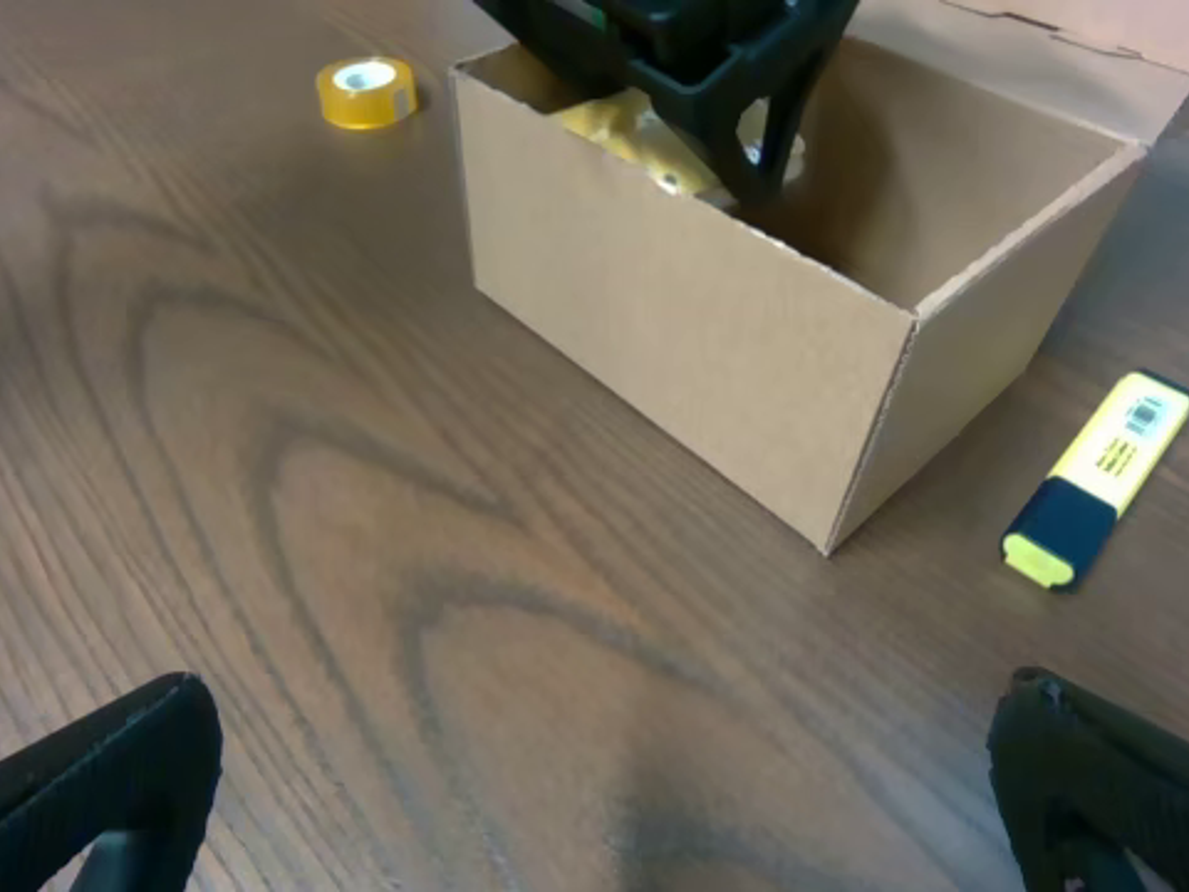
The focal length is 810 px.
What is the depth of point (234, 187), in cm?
41.5
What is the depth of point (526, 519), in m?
0.27
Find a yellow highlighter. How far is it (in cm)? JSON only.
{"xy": [1056, 536], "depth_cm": 25.3}
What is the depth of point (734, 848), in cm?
20.5
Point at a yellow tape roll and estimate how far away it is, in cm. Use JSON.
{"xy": [362, 85], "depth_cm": 45.2}
